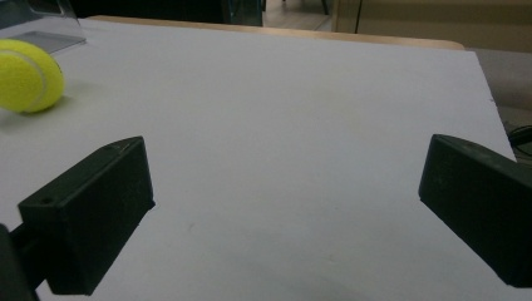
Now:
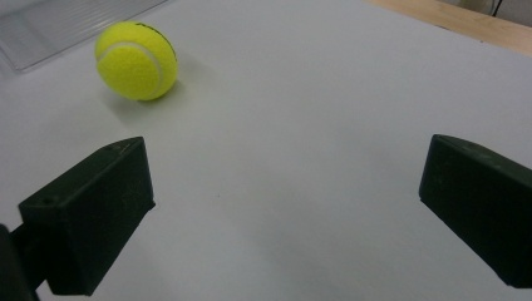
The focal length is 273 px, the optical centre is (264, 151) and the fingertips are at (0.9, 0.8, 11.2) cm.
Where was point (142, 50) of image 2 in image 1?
[20, 57]
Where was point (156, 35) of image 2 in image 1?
[35, 48]
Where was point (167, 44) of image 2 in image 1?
[49, 56]
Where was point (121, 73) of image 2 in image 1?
out of view
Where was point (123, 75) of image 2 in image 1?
[1, 79]
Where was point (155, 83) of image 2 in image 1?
[39, 87]
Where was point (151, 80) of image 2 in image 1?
[33, 84]
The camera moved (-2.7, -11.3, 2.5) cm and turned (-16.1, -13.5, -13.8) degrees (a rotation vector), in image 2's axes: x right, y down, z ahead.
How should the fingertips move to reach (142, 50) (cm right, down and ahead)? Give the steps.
Match in image 1: (20, 57)
Lens distortion: small
Without the rotation = (20, 57) rotated by (16.1, 13.5, 13.8) degrees = (125, -67)
Parallax in y = -67 - 50 = -117 px
Pixels from centre = -67 - 151 = -218 px
Depth = (focal length × move down - pixels from centre × move ahead) / parallax = (273 × (-11.3) - (-218) × 2.5) / (-117) = (-3084.9 - (-545)) / (-117) = -2539.9 / (-117) = 21.7 cm
Right of the camera = (x - centre x) × depth / focal length = (142 - 264) × 21.7 / 273 = -9.7 cm
Down from the camera = (y - centre y) × depth / focal length = (50 - 151) × 21.7 / 273 = -8.0 cm
Offset = (right, down, depth) - fingertips = (-9.7, -8.0, 21.7) - (0.9, 0.8, 11.2) = (-10.6, -8.8, 10.5) cm
Between the fingers? no
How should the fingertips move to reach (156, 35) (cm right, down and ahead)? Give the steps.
Match in image 1: (35, 48)
Lens distortion: small
Without the rotation = (35, 48) rotated by (16.1, 13.5, 13.8) degrees = (138, -76)
Parallax in y = -76 - 35 = -111 px
Pixels from centre = -76 - 151 = -227 px
Depth = (focal length × move down - pixels from centre × move ahead) / parallax = (273 × (-11.3) - (-227) × 2.5) / (-111) = (-3084.9 - (-567.5)) / (-111) = -2517.4 / (-111) = 22.7 cm
Right of the camera ≈ -9.1 cm
Down from the camera ≈ -9.6 cm
Offset = (right, down, depth) - fingertips = (-9.1, -9.6, 22.7) - (0.9, 0.8, 11.2) = (-10.0, -10.4, 11.5) cm
Between the fingers? no
